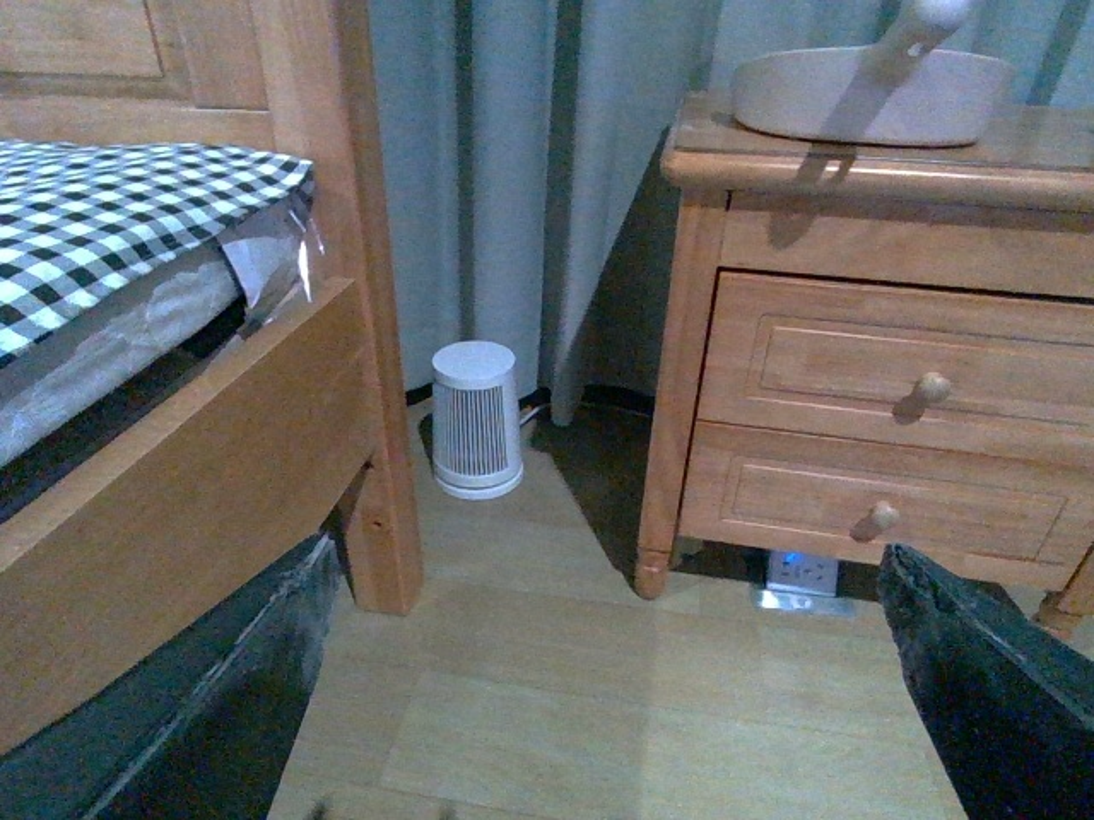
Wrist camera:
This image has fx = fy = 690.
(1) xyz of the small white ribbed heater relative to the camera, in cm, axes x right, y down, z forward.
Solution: (-9.2, 0.2, 88.8)
